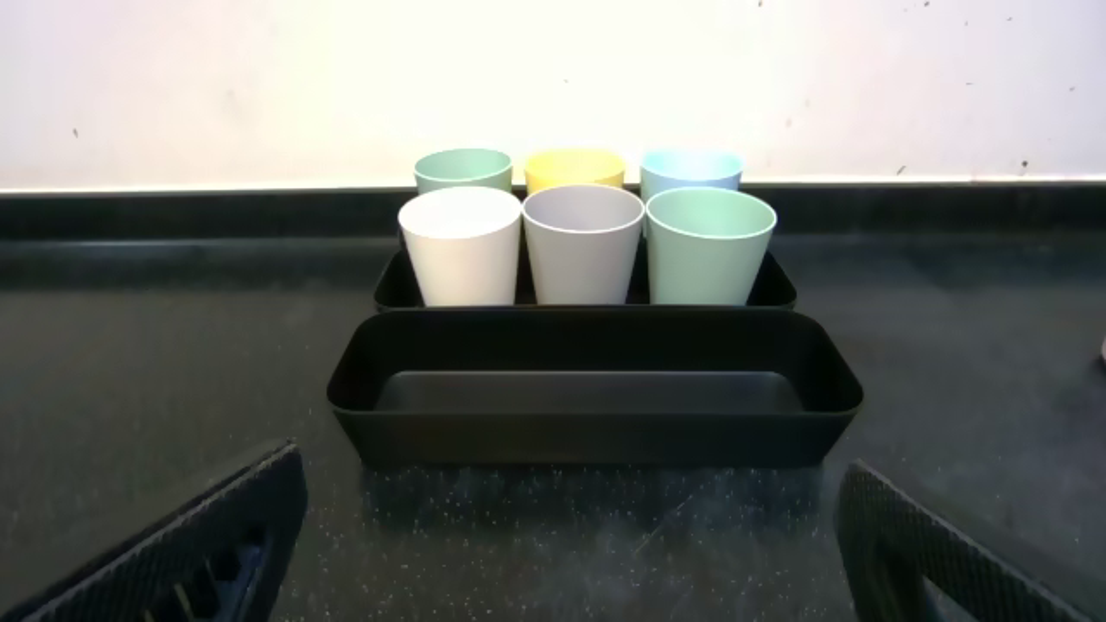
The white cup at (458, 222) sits 377 mm from the camera.
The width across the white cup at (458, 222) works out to 68 mm.
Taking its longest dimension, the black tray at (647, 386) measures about 268 mm.
